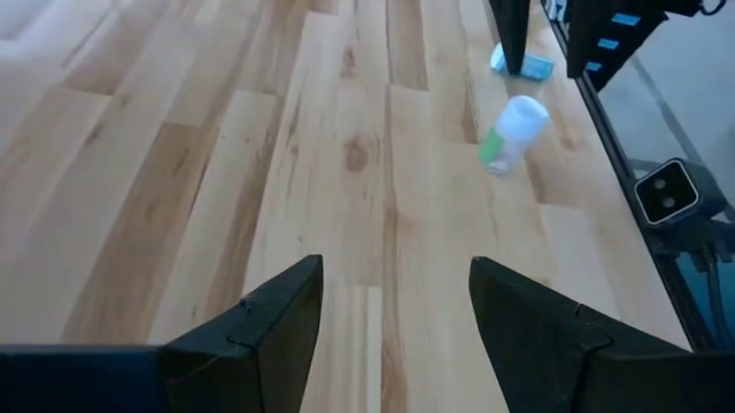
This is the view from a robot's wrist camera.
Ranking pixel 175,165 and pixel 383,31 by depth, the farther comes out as pixel 383,31.
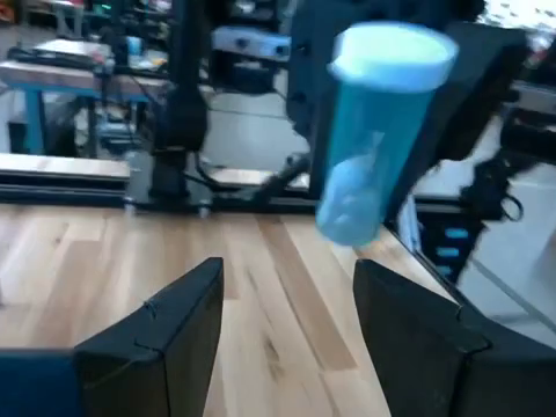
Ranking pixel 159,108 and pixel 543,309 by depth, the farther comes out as pixel 543,309.
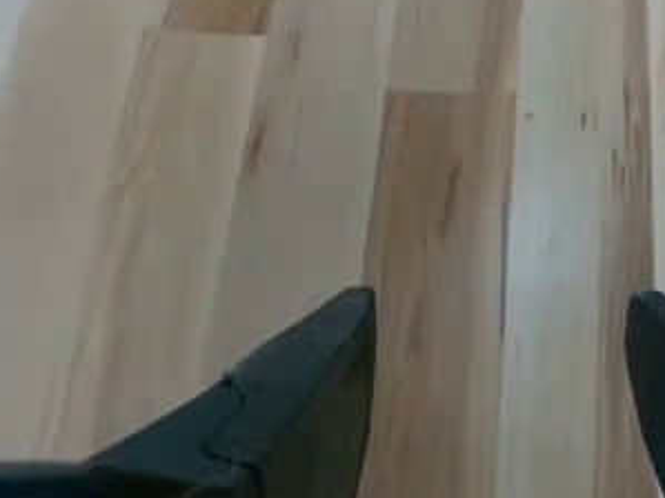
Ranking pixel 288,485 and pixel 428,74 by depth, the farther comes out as pixel 428,74.
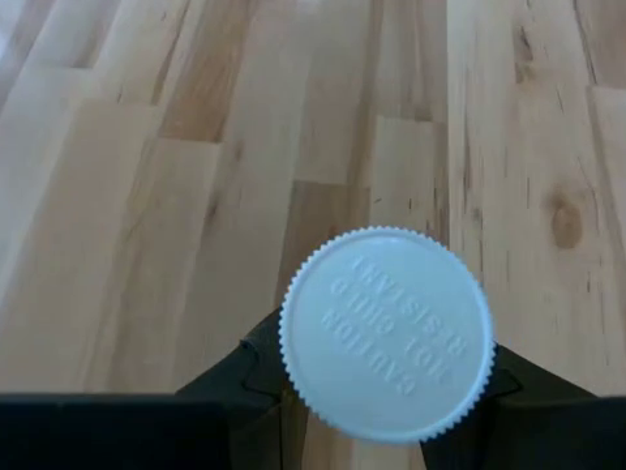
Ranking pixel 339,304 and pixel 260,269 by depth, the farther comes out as pixel 260,269.
